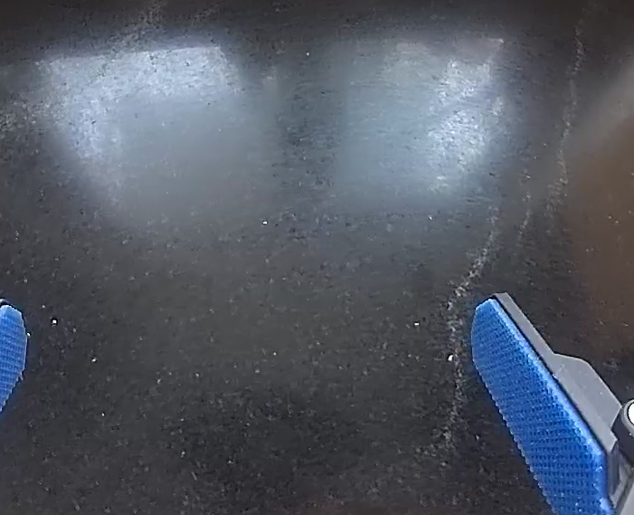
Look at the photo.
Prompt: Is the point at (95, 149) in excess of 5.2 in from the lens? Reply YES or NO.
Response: YES

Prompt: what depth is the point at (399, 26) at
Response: 35.2 cm

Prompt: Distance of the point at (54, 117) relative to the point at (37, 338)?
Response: 14.0 cm

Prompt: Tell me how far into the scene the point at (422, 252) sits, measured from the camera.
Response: 30.9 cm

